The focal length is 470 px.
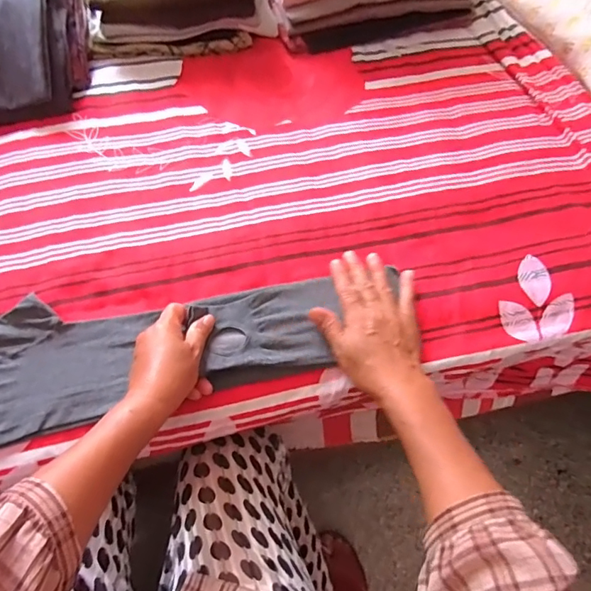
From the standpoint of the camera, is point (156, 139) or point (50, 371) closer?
point (50, 371)

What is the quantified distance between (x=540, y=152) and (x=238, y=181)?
15.59 inches

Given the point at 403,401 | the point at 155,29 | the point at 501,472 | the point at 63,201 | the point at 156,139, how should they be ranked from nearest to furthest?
1. the point at 403,401
2. the point at 63,201
3. the point at 156,139
4. the point at 155,29
5. the point at 501,472

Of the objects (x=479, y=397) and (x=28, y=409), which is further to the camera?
(x=479, y=397)

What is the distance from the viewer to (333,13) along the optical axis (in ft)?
2.38

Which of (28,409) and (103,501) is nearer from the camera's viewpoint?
(103,501)

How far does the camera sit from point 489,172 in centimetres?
62.8

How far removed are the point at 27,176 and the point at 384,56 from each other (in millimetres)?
549

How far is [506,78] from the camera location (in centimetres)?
73.0

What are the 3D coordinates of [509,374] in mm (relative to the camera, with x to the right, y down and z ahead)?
(288, 109, 650)

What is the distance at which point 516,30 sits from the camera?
0.78 m

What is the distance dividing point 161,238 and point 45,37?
0.34 meters

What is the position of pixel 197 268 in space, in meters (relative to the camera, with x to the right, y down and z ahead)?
(-0.115, -0.030, 0.551)

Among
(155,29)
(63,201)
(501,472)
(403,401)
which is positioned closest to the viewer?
(403,401)

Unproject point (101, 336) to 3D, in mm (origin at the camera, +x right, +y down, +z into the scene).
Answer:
(-215, 46, 508)

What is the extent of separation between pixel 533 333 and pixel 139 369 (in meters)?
0.43

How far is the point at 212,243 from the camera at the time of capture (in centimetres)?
56.1

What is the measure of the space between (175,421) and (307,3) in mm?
617

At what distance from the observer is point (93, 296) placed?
528 millimetres

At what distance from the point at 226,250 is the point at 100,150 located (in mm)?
232

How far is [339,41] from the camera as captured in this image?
2.461 feet

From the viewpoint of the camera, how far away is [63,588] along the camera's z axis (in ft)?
1.00

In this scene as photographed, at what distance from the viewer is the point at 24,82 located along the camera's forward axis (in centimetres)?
62.1
